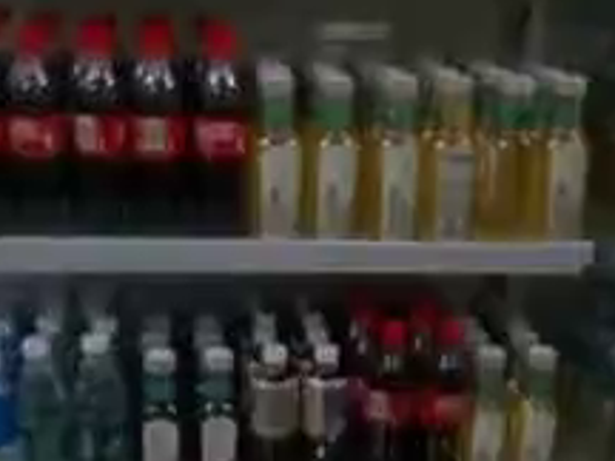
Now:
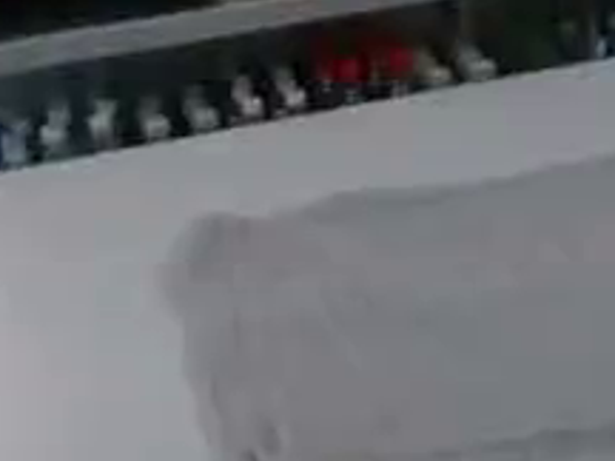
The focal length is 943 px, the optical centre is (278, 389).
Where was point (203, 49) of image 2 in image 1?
[229, 280]
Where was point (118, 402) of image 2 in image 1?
out of view
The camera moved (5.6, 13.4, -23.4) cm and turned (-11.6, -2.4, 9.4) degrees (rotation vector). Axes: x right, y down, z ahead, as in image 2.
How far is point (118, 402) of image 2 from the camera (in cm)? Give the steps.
In image 1: out of view, so can't triangulate
Estimated depth ≈ 37.8 cm
